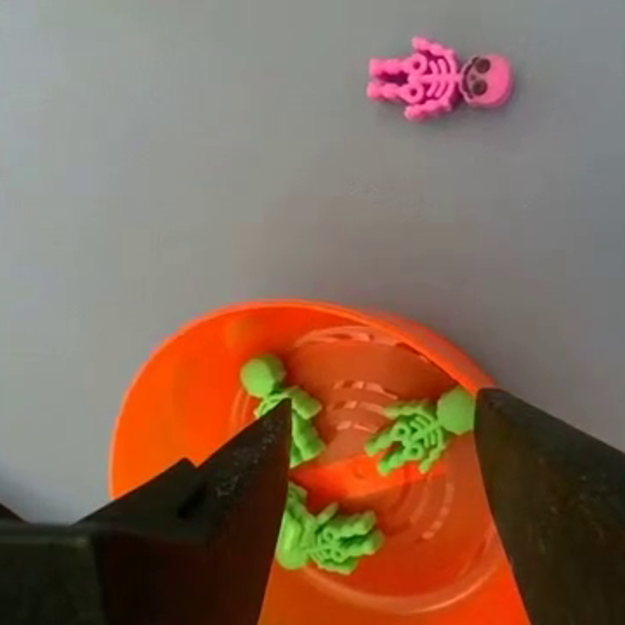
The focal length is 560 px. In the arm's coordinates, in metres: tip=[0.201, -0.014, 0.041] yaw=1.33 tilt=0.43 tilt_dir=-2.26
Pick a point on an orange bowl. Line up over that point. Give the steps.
Orange bowl: at (368, 358)
Where the gripper would land: (430, 358)
Gap right in the image ≈ -0.018 m
Gap up in the image ≈ -0.001 m
Image right, in the arm's axes = (cos(yaw), sin(yaw)) = (cos(1.33), sin(1.33)) = (0.238, 0.971)
Image up, in the arm's axes = (-sin(yaw), cos(yaw)) = (-0.971, 0.238)
Move = gap right × image right + gap up × image up = -0.018 × (0.238, 0.971) + (-0.001) × (-0.971, 0.238) = (-0.003, -0.018) m
New position = tip + move = (0.201, -0.014) + (-0.003, -0.018) = (0.198, -0.032) m
Distance to move = √((-0.003)² + (-0.018)²) = 0.018 m
Lined up before the move (within 0.02 m)? 0.018 < 0.02, so yes
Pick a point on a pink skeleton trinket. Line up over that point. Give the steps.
Pink skeleton trinket: at (422, 78)
Where the gripper would land: (430, 358)
Gap right in the image ≈ -0.001 m
Gap up in the image ≈ 0.072 m
Image right, in the arm's axes = (cos(yaw), sin(yaw)) = (cos(1.33), sin(1.33)) = (0.238, 0.971)
Image up, in the arm's axes = (-sin(yaw), cos(yaw)) = (-0.971, 0.238)
Move = gap right × image right + gap up × image up = -0.001 × (0.238, 0.971) + 0.072 × (-0.971, 0.238) = (-0.070, 0.016) m
New position = tip + move = (0.201, -0.014) + (-0.070, 0.016) = (0.131, 0.002) m
Distance to move = √((-0.070)² + 0.016²) = 0.072 m
Lined up before the move (within 0.02 m)? 0.072 ≥ 0.02, so no
